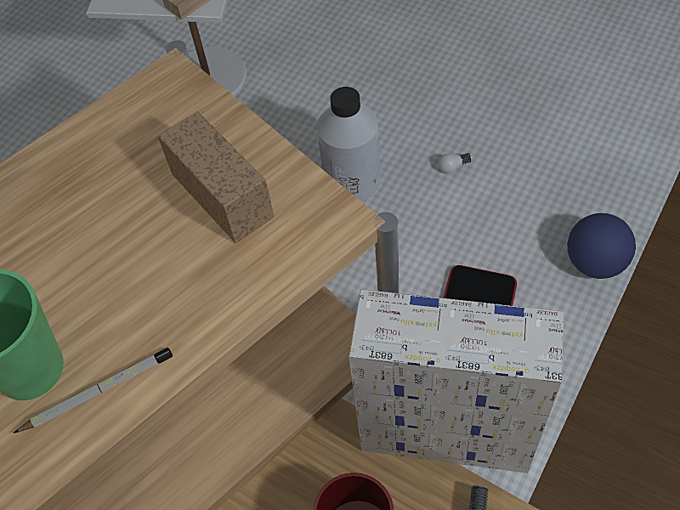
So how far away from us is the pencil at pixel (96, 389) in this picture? 596 millimeters.
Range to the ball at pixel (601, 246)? 841 millimeters.
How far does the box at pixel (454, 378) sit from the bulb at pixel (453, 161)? 379 millimeters.
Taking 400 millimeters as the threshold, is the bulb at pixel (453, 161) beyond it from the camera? Yes.
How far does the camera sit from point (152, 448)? 807 millimeters.
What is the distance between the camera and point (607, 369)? 1744 millimeters.
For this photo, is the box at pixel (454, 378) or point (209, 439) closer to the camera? The box at pixel (454, 378).
